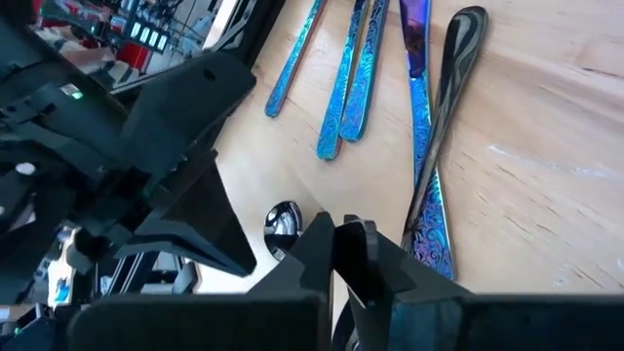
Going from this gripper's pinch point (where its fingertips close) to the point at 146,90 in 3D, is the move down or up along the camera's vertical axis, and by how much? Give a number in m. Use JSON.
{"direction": "up", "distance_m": 0.048}

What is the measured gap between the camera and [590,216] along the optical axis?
116 mm

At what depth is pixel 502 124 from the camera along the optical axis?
0.473 feet

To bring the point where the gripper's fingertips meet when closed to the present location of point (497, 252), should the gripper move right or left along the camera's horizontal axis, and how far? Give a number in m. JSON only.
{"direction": "right", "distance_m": 0.070}

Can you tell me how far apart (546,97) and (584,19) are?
0.033 meters

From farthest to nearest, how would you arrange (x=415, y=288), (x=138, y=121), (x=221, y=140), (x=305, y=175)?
(x=221, y=140)
(x=305, y=175)
(x=138, y=121)
(x=415, y=288)

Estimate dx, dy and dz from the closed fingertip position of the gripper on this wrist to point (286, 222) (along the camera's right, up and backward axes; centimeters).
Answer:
(-2.7, -1.5, -11.0)

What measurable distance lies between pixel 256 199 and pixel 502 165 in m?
0.194

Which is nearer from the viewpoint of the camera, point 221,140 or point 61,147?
point 61,147

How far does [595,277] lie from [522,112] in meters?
0.070

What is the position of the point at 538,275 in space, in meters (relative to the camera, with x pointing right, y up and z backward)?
(0.089, -0.039, -0.123)

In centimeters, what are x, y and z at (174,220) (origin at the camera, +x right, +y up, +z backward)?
(-7.1, -2.4, -16.5)

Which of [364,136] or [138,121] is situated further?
[364,136]

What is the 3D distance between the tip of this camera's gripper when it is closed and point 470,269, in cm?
7.3

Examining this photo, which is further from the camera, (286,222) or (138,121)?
(286,222)

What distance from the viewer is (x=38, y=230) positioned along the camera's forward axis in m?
0.140

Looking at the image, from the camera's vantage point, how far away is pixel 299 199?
0.237 m

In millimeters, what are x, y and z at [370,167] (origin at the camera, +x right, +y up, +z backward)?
(37, 5, -195)

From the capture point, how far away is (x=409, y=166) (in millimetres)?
175

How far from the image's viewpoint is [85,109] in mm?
153

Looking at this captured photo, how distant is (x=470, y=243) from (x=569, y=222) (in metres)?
0.038

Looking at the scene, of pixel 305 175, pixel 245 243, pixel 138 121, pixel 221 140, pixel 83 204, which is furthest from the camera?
pixel 221 140

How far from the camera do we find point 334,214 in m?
0.208

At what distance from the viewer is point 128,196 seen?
16.6 centimetres

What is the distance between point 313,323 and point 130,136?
0.375 ft

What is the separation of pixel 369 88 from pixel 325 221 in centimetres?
13.4

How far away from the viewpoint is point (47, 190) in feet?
0.472
